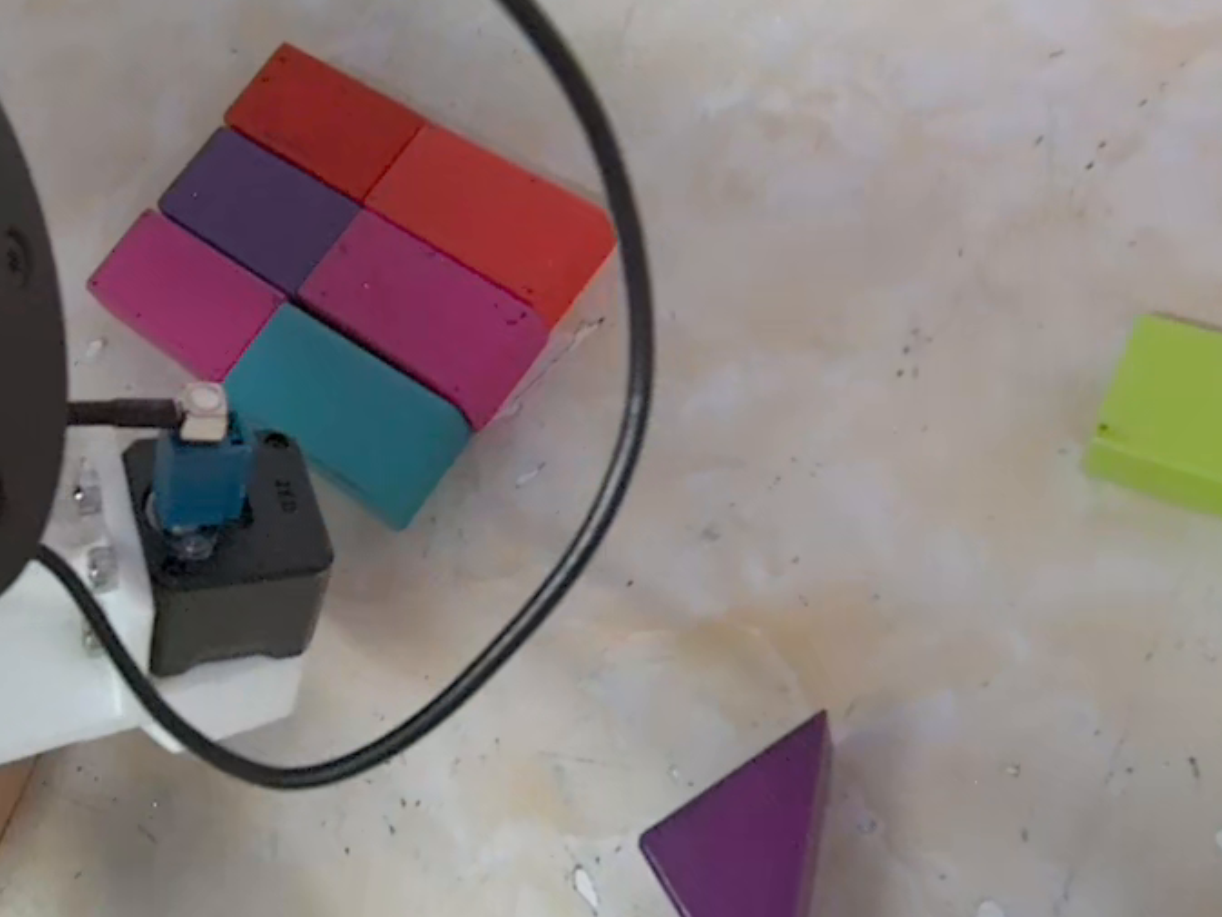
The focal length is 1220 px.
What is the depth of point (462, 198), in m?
0.32
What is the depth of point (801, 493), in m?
0.27
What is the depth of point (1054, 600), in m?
0.25
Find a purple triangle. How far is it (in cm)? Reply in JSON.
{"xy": [756, 872], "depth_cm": 21.7}
